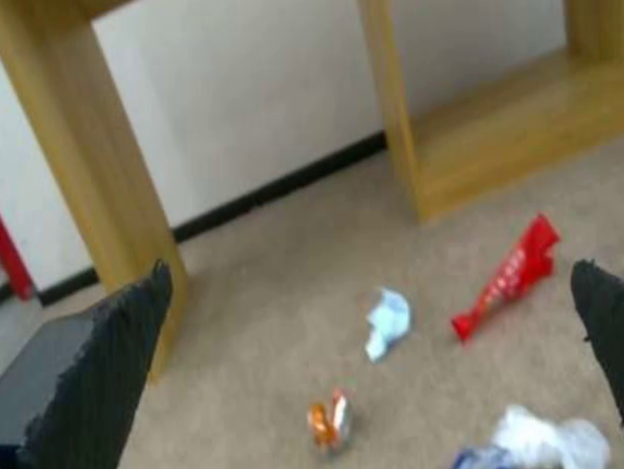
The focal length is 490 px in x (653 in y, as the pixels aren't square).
Estimate how far the white-blue crumpled wrapper at column 534, row 449 lies from point column 614, row 239 in the physical scene. Roughly is fine. -> ~44 centimeters
I'm trying to figure out how much farther back point column 573, row 75 is than the white-blue crumpled wrapper at column 534, row 449. Any idea? Roughly is fine. -> ~69 centimeters
What's the depth of point column 325, row 442 in this frame? Roughly is fine. -> ~70 centimeters
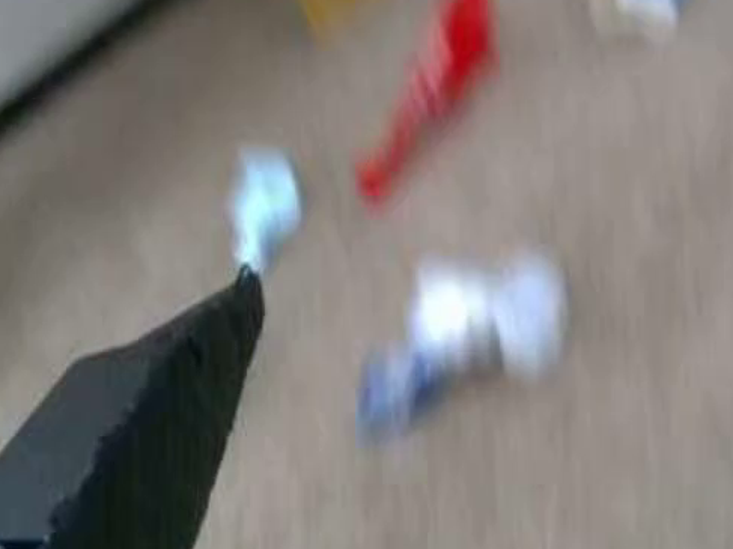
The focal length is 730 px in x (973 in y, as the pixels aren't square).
Estimate how far point column 331, row 119 lies from point column 282, row 534 in the physical scene. Roughly is fine. -> ~46 centimeters
I'm trying to figure out how much farther back point column 464, row 221 is than point column 282, row 534. Any idea? Roughly is fine. -> ~10 centimeters
What's the depth of point column 331, row 119 in this frame? Roughly is fine. -> ~93 centimeters
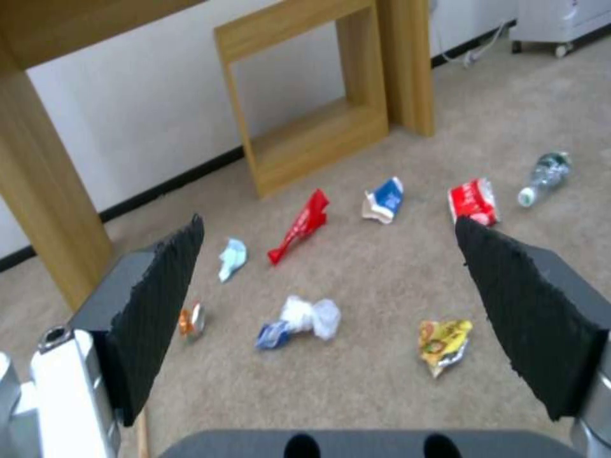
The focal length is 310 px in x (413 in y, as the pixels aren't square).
Estimate how far point column 76, row 190 lies from point column 14, row 332 in the physical scene. Roughly is fine. -> ~41 centimeters
I'm trying to figure out how much farther back point column 86, row 45 is than the yellow wrapper at column 445, row 342. Any idea? Roughly is fine. -> ~55 centimeters
What's the depth of point column 394, row 423 in this frame? Roughly is fine. -> ~48 centimeters
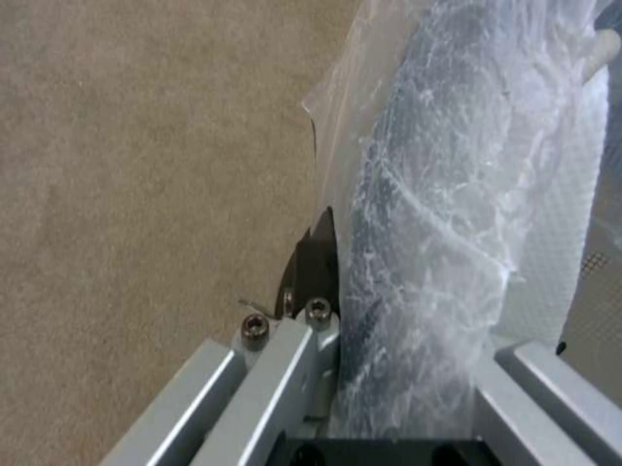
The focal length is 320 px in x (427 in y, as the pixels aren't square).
Estimate how far point column 160, row 262 lies from point column 42, row 166 in the physical scene. Roughly is fine. -> ~19 centimeters
I'm trying to figure out how much farther back point column 126, row 76 is than point column 160, row 262. Any idea? Roughly is fine. -> ~8 centimeters
What's the depth of point column 42, row 166 in this frame? Roughly is fine. -> ~41 centimeters
